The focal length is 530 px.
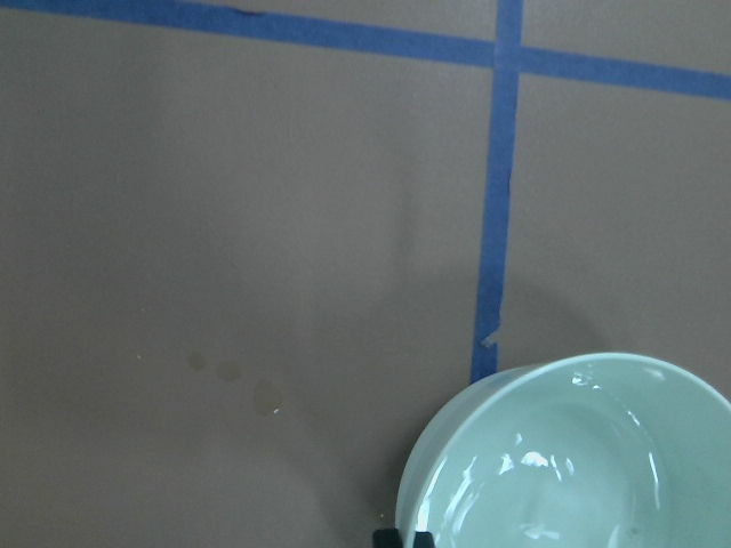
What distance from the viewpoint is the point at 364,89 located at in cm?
19.0

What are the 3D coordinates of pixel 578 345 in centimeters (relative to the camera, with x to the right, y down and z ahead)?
(8.0, 2.6, 19.9)

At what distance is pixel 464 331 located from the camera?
0.636 feet

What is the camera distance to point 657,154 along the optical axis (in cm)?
20.2

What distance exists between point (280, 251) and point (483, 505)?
11.8 centimetres

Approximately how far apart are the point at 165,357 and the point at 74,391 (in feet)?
0.10

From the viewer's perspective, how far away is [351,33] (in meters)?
0.19

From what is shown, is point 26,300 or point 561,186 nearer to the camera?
point 26,300

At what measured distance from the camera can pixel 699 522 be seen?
0.617 feet

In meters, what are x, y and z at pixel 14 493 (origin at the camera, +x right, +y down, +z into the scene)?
(-0.118, 0.073, 0.177)

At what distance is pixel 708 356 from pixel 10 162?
0.862 ft

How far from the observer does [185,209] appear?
183mm

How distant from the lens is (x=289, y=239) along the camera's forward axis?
18.7 cm

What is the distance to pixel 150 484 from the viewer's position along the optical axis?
182 mm

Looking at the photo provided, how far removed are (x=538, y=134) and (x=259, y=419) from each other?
0.14 m

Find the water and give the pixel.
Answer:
[532,461]
